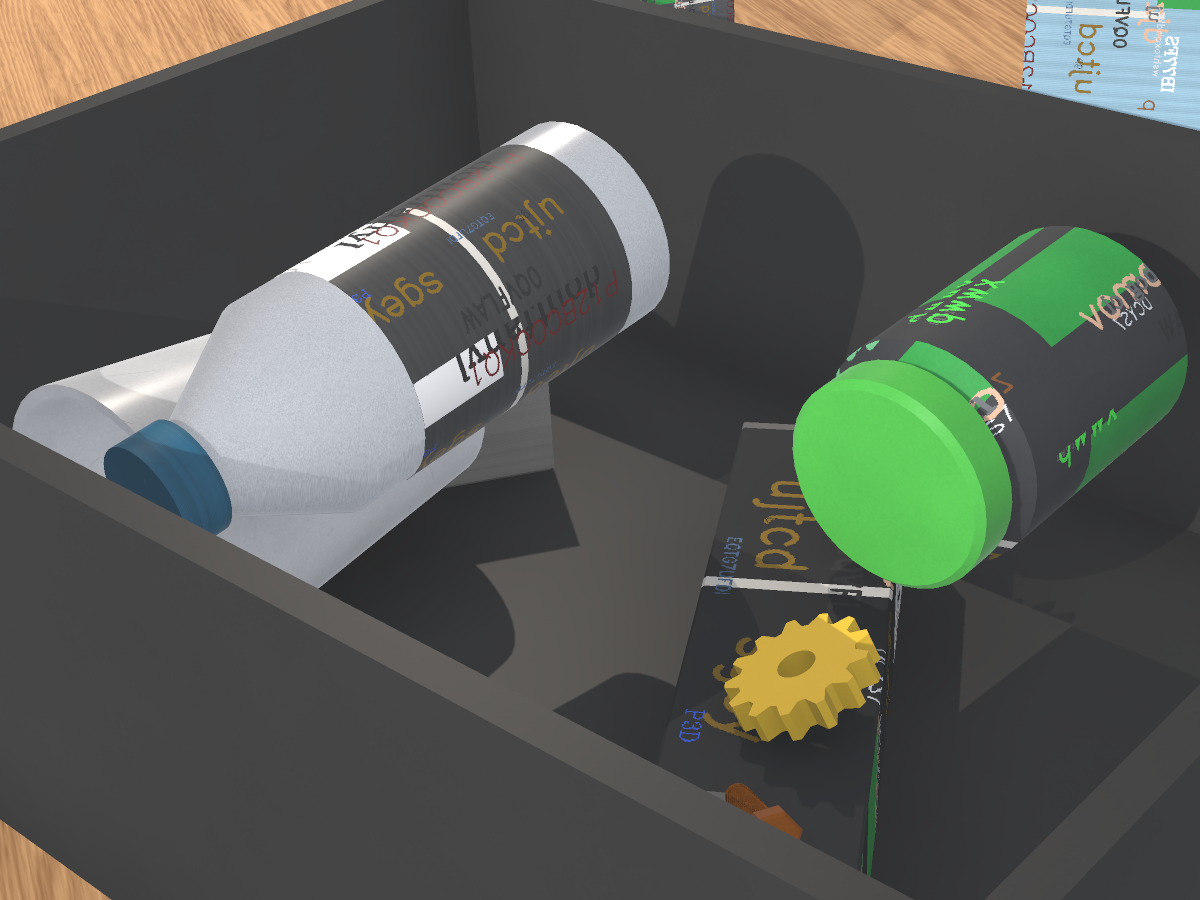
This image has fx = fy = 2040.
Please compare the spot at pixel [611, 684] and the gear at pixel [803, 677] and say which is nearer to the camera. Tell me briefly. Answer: Should be the gear at pixel [803, 677].
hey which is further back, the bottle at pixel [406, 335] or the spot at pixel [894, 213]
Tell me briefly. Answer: The spot at pixel [894, 213] is the farther one.
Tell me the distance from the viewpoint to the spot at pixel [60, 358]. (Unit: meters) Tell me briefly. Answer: Depth: 0.620 m.
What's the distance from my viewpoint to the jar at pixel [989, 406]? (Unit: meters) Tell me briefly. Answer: 0.485 m.
